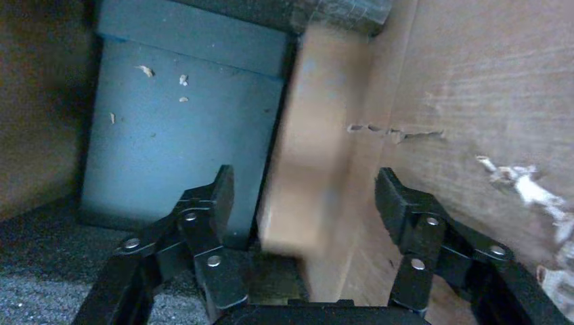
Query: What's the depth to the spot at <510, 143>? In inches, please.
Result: 4.4 in
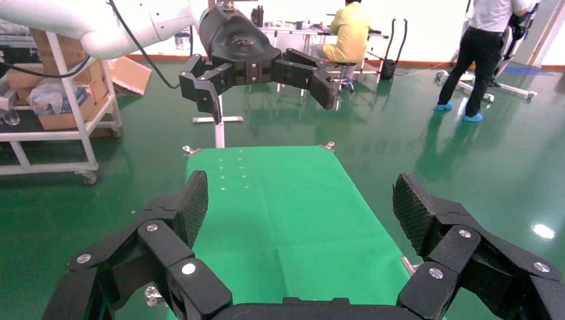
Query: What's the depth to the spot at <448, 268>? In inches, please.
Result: 3.2 in
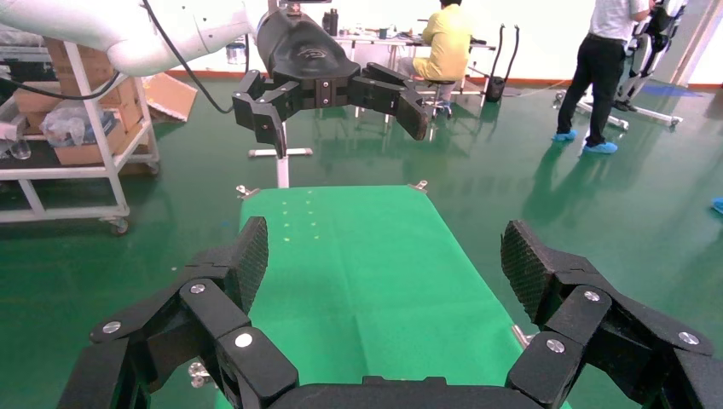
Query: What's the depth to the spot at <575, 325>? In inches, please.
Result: 3.5 in
